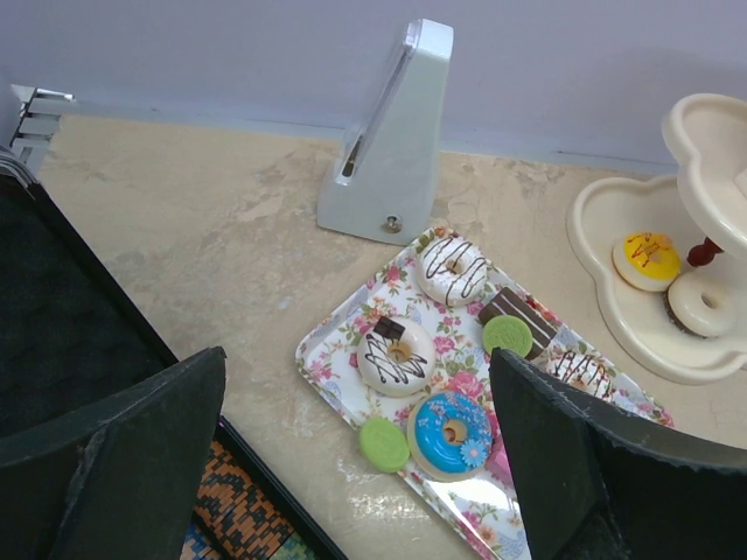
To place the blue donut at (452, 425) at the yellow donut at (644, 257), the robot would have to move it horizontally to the right in the image.
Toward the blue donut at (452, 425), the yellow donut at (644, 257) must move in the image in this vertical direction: down.
